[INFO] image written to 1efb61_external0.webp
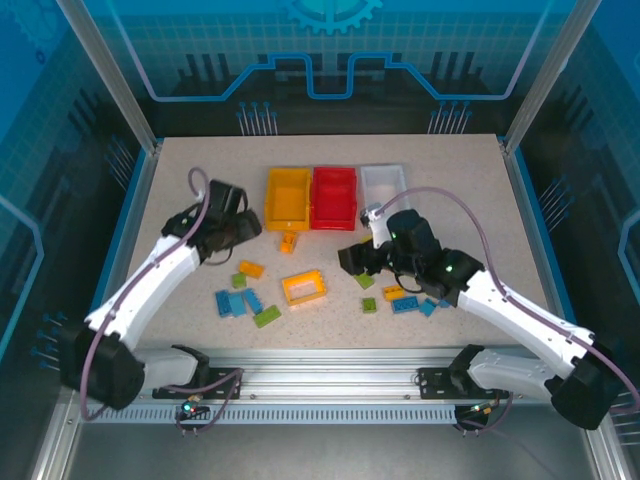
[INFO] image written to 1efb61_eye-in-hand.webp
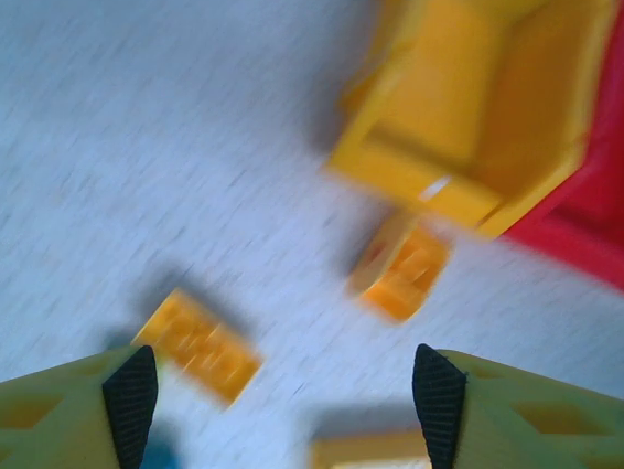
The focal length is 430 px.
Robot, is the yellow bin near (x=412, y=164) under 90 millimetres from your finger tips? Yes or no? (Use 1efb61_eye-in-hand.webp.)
no
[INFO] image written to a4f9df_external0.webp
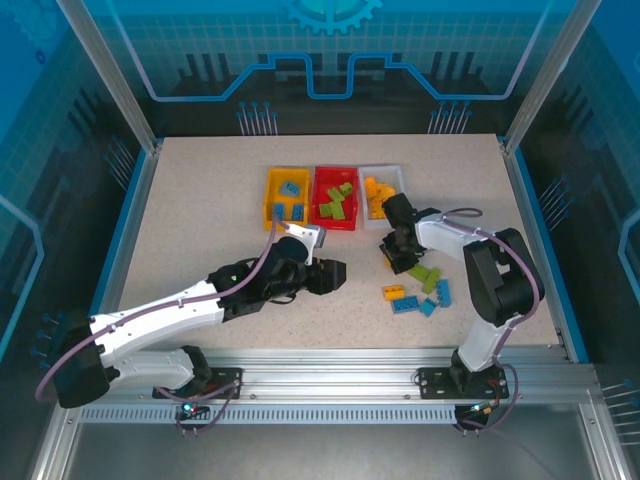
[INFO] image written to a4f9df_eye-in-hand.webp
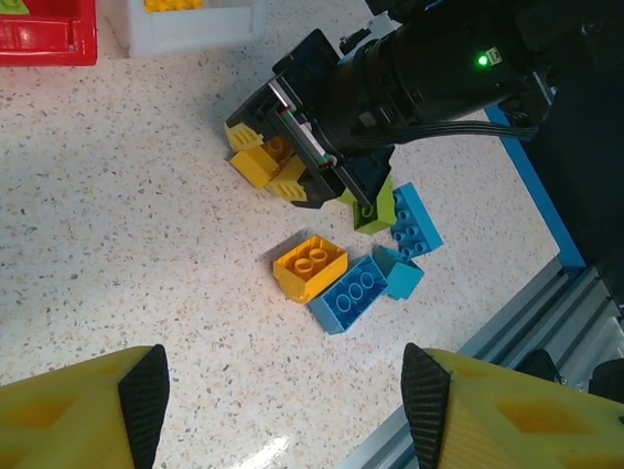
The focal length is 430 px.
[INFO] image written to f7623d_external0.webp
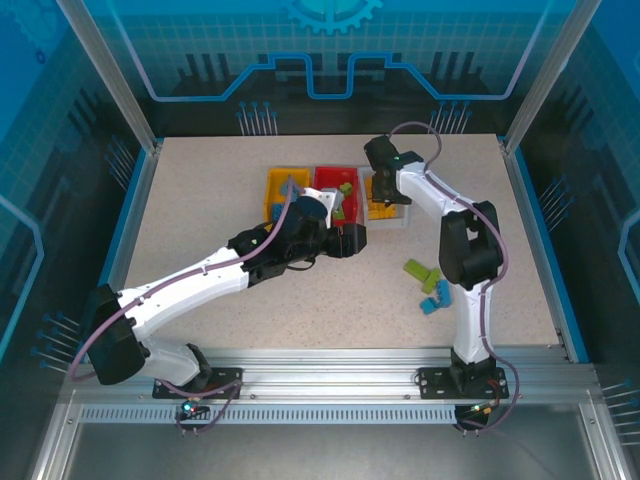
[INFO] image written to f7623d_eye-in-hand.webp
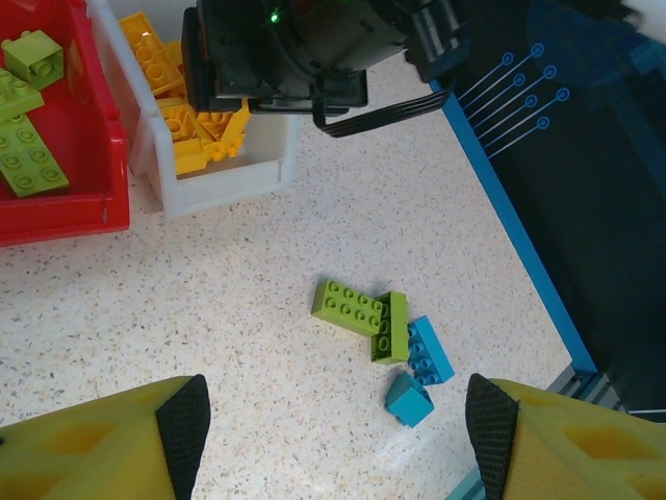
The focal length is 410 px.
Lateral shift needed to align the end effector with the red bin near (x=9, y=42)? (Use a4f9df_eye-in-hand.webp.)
left by 159 millimetres
